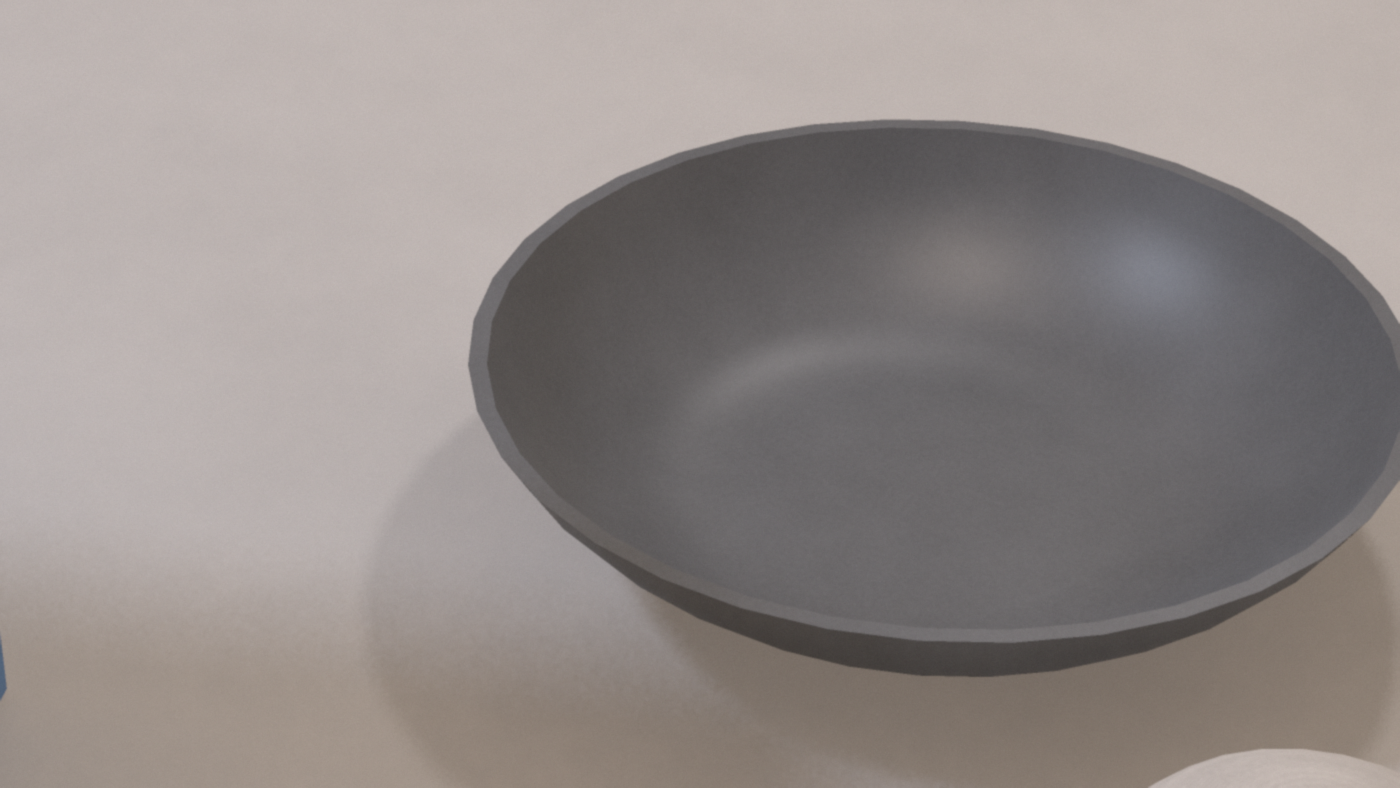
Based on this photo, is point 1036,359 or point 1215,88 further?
point 1215,88

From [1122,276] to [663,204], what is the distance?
0.265 ft

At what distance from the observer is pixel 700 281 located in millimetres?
615

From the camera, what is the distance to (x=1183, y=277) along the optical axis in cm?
61.3

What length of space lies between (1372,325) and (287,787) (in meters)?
0.192

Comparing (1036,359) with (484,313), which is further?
(1036,359)

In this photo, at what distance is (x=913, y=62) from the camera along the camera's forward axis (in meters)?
0.715

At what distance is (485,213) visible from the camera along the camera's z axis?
0.663 m

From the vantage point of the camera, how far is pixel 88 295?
0.637 meters

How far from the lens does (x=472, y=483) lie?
0.591m

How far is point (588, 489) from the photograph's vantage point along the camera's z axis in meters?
0.566

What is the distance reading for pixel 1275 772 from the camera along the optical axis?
43.0 centimetres

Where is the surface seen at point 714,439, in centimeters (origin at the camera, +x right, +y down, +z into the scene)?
(0.2, 0.8, 59.5)

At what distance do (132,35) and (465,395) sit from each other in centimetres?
14.9

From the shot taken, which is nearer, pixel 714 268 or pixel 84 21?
pixel 714 268

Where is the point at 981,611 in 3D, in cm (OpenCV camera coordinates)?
(4.4, 3.4, 55.7)

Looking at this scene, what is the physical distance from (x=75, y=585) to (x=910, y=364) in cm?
14.9

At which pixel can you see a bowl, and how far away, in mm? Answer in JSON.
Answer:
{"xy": [941, 392], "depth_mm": 608}
